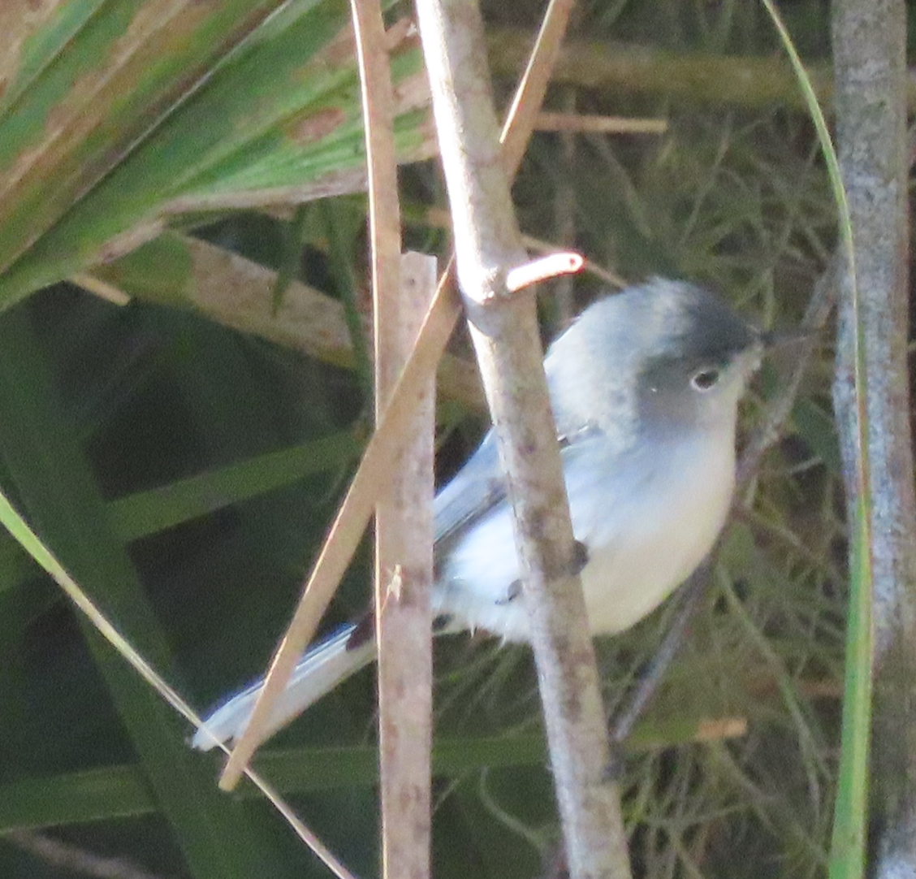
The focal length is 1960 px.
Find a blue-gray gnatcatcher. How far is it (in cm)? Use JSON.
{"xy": [614, 480], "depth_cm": 26.8}
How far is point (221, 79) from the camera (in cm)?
24.3
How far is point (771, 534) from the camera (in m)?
0.327
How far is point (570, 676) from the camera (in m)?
0.210
